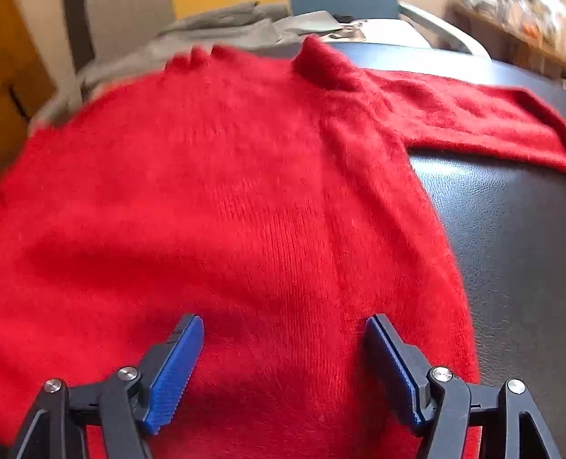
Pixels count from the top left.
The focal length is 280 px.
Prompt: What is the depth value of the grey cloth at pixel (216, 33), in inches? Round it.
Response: 26 inches.

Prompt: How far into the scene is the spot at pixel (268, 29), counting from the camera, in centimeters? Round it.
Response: 64 centimeters.

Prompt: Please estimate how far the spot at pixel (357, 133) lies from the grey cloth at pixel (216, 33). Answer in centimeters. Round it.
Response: 73 centimeters.

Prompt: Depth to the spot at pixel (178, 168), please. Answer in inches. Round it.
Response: 8 inches.

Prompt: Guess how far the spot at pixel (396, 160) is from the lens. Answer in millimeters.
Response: 178 millimeters.

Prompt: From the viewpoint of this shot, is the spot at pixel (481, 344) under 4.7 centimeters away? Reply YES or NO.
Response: NO.

